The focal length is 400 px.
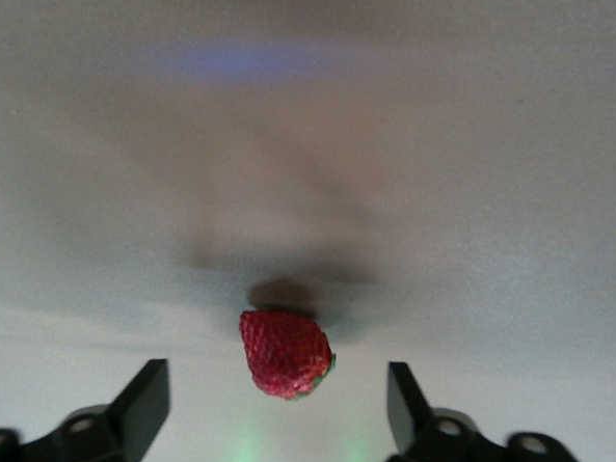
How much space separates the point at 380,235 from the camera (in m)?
0.127

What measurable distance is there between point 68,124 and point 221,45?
0.048m

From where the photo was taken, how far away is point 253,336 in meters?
0.152

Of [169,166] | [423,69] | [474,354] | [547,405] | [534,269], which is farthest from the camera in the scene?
[547,405]

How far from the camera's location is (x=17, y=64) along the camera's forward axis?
0.304 ft

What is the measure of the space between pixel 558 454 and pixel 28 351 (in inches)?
8.76

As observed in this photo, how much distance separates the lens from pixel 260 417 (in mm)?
245

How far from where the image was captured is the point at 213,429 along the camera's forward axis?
26.2 cm

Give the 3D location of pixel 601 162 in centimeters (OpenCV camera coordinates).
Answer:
(7.6, -1.8, 10.3)

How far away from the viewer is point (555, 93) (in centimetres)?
9.1

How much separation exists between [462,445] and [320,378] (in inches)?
2.54

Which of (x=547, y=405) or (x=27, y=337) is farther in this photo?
(x=547, y=405)

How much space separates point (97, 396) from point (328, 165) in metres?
0.213

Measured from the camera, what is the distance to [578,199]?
0.369ft

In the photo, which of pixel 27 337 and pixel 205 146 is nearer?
pixel 205 146

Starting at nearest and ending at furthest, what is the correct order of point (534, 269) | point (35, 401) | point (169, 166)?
point (169, 166) < point (534, 269) < point (35, 401)

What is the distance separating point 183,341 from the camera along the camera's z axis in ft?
0.595

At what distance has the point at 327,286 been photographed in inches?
5.78

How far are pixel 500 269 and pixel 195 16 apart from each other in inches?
4.65

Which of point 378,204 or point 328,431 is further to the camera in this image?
point 328,431

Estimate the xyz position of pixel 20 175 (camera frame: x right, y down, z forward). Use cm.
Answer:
(-8.5, -1.6, 11.7)

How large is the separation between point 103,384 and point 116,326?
6.9 cm

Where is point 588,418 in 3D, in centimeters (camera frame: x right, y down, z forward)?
(15.5, 10.4, 22.1)
